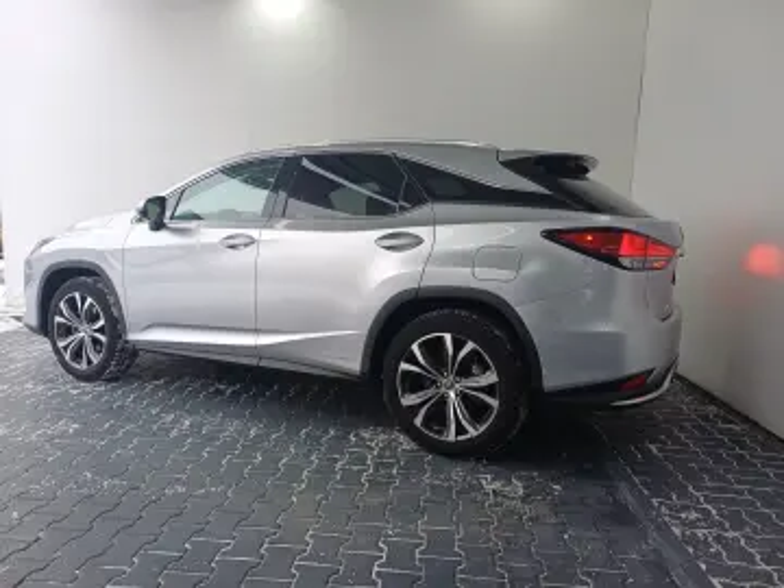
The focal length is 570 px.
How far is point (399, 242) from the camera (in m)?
2.95
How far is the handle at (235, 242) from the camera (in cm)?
344.4
